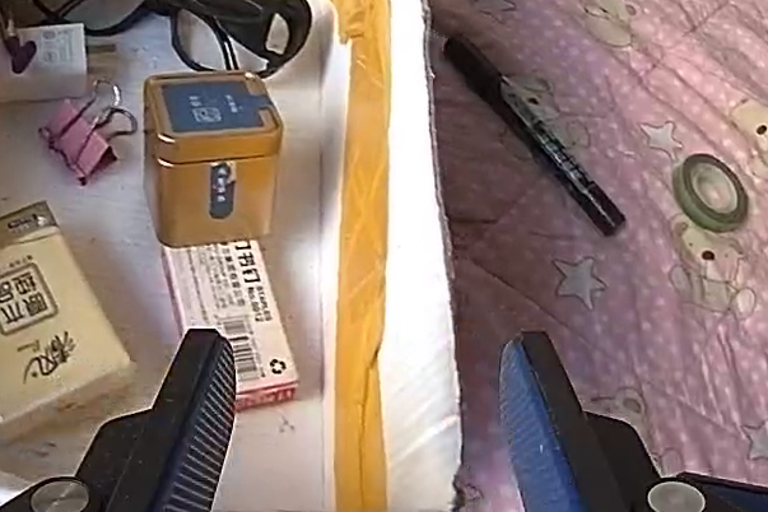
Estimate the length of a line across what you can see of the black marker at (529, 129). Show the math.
Physical size ≈ 13.8 cm
Endpoints: (445, 35), (619, 228)
Apparent size = √((619 − 445)² + (228 − 35)²) = 260 px
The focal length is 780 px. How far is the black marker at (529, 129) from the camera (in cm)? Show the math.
Depth = focal length × physical size / apparent size = 780 × 13.8 / 260 = 41.4 cm
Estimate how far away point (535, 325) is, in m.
0.34
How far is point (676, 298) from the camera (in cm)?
37.0
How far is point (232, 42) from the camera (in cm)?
37.6
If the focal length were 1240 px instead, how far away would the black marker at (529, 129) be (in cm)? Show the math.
Depth = focal length × physical size / apparent size = 1240 × 13.8 / 260 = 65.8 cm
